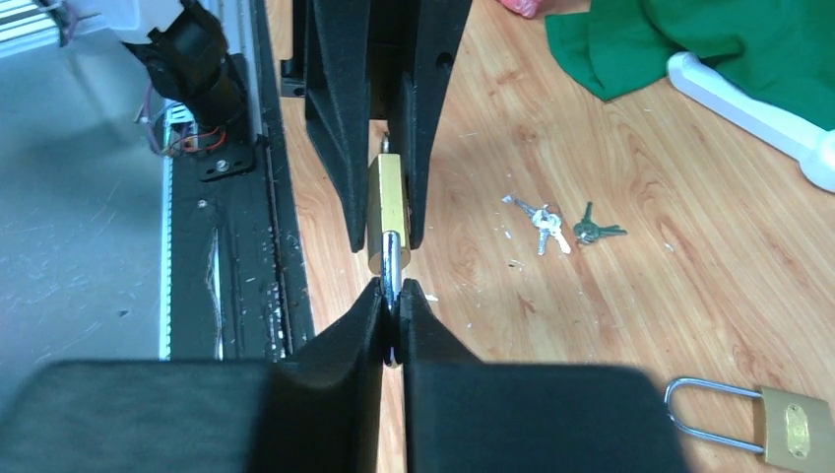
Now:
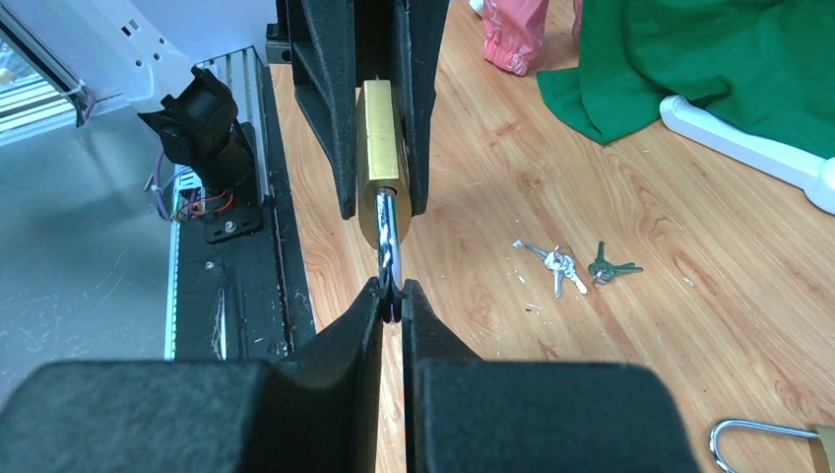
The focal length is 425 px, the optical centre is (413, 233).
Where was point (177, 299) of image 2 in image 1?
[172, 235]
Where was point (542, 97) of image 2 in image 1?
[547, 43]
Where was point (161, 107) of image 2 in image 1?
[148, 41]
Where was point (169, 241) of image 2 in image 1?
[162, 177]
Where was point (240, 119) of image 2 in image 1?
[232, 51]
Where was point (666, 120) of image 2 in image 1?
[672, 78]
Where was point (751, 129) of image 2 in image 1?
[758, 94]
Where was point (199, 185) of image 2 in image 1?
[191, 119]
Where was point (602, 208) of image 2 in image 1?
[595, 168]
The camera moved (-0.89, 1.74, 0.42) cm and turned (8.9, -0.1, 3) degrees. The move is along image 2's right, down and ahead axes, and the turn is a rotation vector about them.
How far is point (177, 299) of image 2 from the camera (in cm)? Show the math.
Same point in image 1: (172, 235)
Lens distortion: small
With the camera's turn undone = (172, 235) rotated by (-8.9, 0.1, -3) degrees = (171, 314)
Parallax in y = 314 - 299 = 15 px
Pixels from centre = 314 - 233 = 81 px
Depth = (focal length × move down - pixels from centre × move ahead) / parallax = (425 × 1.74 - 81 × 0.42) / 15 = (739.5 - 34.02) / 15 = 705.48 / 15 = 47.0 cm
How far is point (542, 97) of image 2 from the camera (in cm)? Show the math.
Same point in image 1: (547, 43)
Lens distortion: small
With the camera's turn undone = (547, 43) rotated by (-8.9, 0.1, -3) degrees = (532, 111)
Parallax in y = 111 - 97 = 14 px
Pixels from centre = 111 - 233 = -122 px
Depth = (focal length × move down - pixels from centre × move ahead) / parallax = (425 × 1.74 - (-122) × 0.42) / 14 = (739.5 - (-51.24)) / 14 = 790.74 / 14 = 56.5 cm
